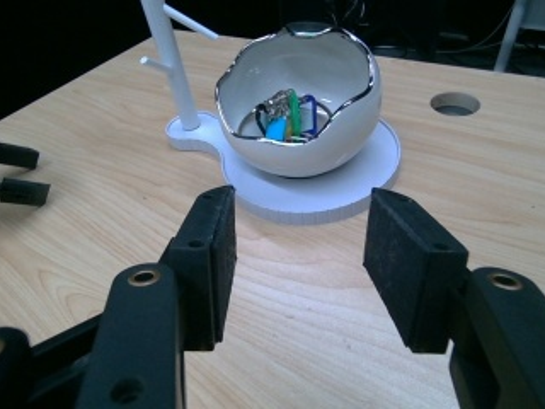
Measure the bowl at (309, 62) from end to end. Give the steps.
Physical span: about 13.2 cm
Edge pixels: (215, 100), (380, 100)
Span in pixels = 380 - 215 = 165 px
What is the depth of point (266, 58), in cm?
33.7
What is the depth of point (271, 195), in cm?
31.6
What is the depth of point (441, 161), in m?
0.337
